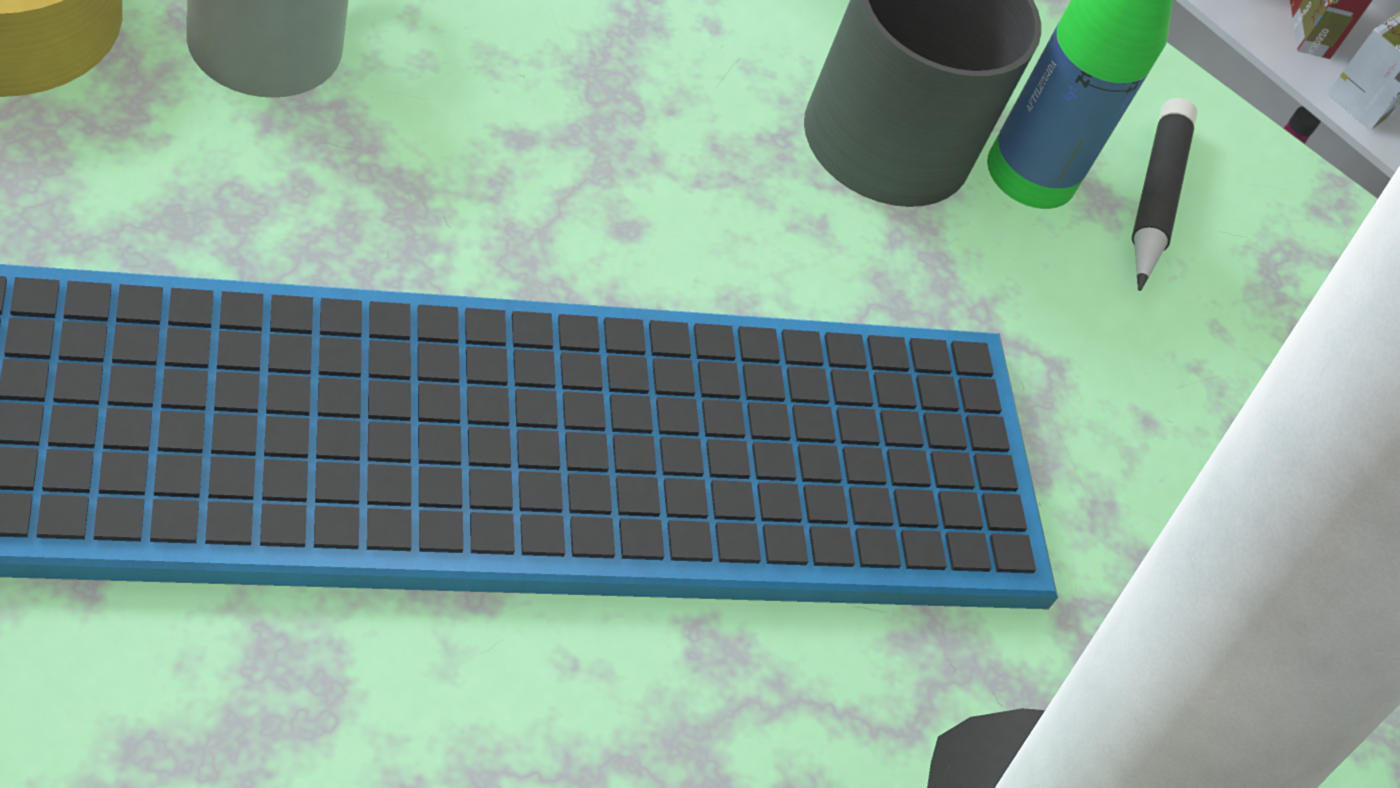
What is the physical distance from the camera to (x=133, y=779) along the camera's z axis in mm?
623

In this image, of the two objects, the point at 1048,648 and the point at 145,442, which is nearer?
the point at 145,442

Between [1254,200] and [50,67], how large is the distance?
0.56 metres

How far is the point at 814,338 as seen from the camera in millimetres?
778

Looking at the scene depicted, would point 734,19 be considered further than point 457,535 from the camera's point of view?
Yes

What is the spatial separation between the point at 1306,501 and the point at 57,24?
57.4cm

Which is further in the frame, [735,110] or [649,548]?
[735,110]

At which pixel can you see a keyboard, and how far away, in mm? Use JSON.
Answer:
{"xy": [503, 447], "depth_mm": 711}

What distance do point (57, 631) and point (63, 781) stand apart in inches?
2.19

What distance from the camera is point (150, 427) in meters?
0.68

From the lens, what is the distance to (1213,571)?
1.268ft

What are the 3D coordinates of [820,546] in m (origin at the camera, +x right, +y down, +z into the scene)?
(0.047, 0.059, 0.720)

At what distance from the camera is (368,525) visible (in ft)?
2.23

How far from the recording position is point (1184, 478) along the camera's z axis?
805mm

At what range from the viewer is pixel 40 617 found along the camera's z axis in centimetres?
64.7

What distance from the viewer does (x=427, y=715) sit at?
0.66 metres

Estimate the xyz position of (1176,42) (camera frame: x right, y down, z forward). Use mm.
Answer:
(600, -442, 2334)

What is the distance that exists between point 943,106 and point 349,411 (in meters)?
0.29
